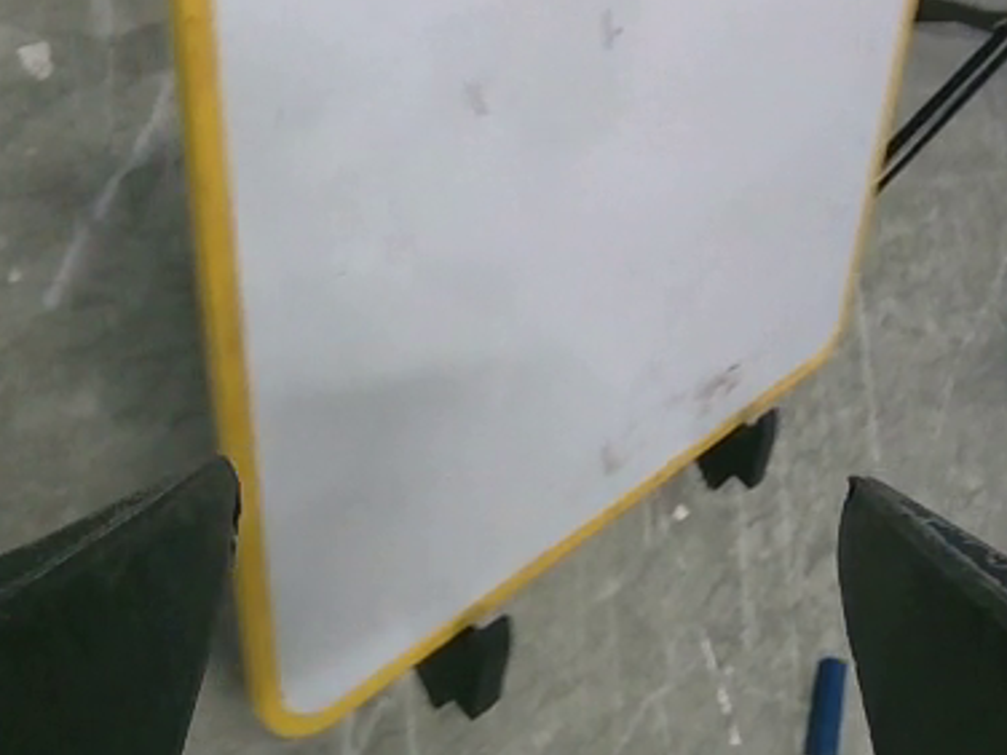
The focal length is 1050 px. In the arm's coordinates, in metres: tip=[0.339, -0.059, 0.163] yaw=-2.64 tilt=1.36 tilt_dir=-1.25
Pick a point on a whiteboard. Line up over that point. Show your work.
Whiteboard: at (542, 62)
Going straight down, the gripper lands at: (153, 628)
Gap right in the image ~ 0.025 m
Gap up in the image ~ 0.114 m
Image right, in the arm's axes = (cos(yaw), sin(yaw)) = (cos(-2.64), sin(-2.64)) = (-0.877, -0.481)
Image up, in the arm's axes = (-sin(yaw), cos(yaw)) = (0.481, -0.877)
Move = gap right * image right + gap up * image up = 0.025 * (-0.877, -0.481) + 0.114 * (0.481, -0.877) = (0.033, -0.112) m
Goal = tip + move = (0.339, -0.059) + (0.033, -0.112) = (0.372, -0.171) m
Distance to move = sqrt(0.033**2 + (-0.112)**2) = 0.117 m
Already lined up (within 0.02 m)? 0.117 >= 0.02, so no
